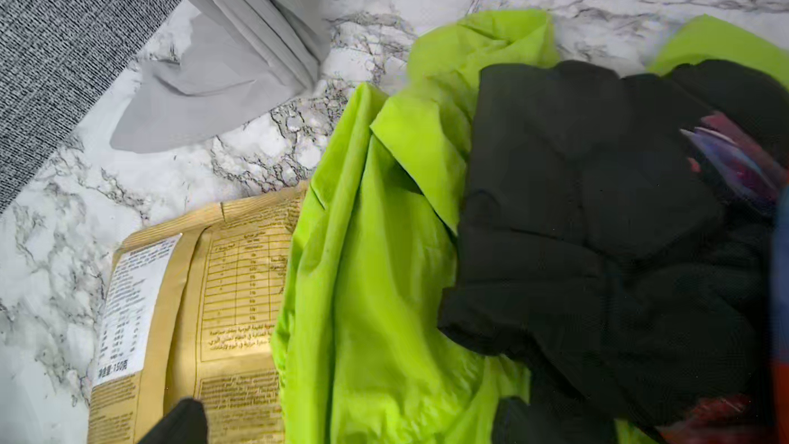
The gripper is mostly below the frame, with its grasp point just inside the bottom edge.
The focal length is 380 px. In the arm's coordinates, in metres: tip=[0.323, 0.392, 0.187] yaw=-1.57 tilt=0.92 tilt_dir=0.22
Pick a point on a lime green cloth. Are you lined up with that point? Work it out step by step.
Lime green cloth: pixel (390, 398)
Where the gripper would land if lowered vertically: (398, 405)
Offset right in the image ≈ -0.003 m
Offset up in the image ≈ 0.003 m
Image right, in the arm's axes = (cos(yaw), sin(yaw)) = (cos(-1.57), sin(-1.57)) = (0.001, -1.000)
Image up, in the arm's axes = (-sin(yaw), cos(yaw)) = (1.000, 0.001)
Move = offset right × image right + offset up × image up = -0.003 × (0.001, -1.000) + 0.003 × (1.000, 0.001) = (0.003, 0.003) m
Target = tip + move = (0.323, 0.392) + (0.003, 0.003) = (0.326, 0.395) m
Length of the move = √(0.003² + 0.003²) = 0.004 m
Lined up (within 0.02 m)? 0.004 < 0.02, so yes
